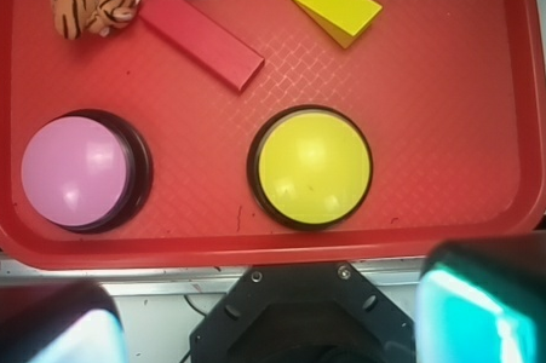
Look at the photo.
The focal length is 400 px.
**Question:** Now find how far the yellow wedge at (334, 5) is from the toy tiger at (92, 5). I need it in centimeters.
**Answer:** around 16.3 centimeters

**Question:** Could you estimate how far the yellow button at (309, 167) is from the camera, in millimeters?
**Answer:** around 252 millimeters

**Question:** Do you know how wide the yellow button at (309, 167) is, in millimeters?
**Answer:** around 79 millimeters

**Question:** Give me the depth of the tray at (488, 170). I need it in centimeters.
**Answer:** around 29.2 centimeters

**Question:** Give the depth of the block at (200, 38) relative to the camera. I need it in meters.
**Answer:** around 0.272 meters

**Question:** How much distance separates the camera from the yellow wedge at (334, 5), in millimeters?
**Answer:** around 277 millimeters

